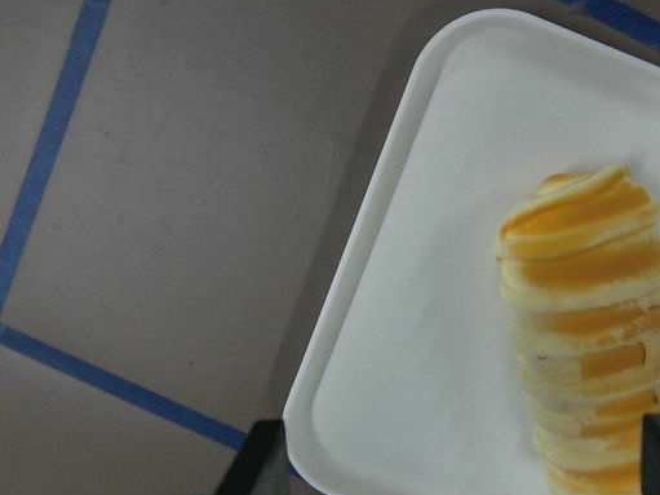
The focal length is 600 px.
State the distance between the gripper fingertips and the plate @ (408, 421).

Roughly 12 cm.

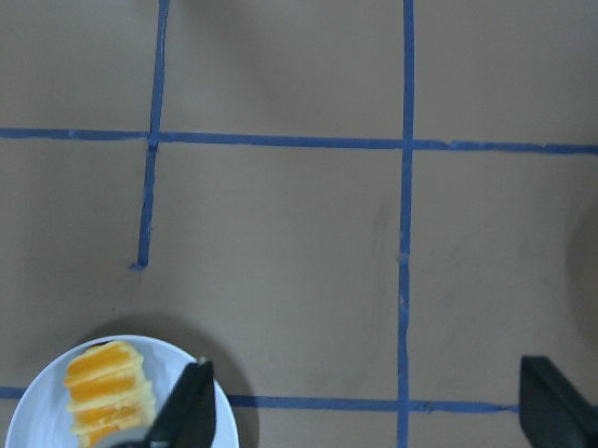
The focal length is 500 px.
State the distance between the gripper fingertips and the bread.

Roughly 33 cm.

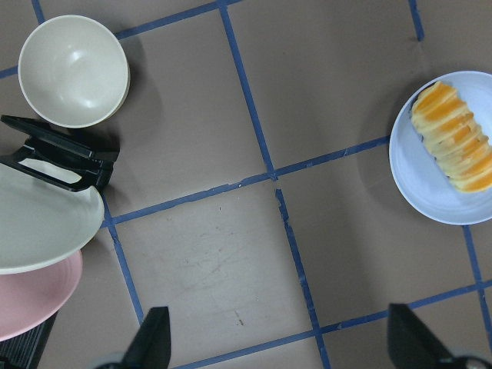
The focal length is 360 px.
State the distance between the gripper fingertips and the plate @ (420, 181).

Roughly 41 cm.

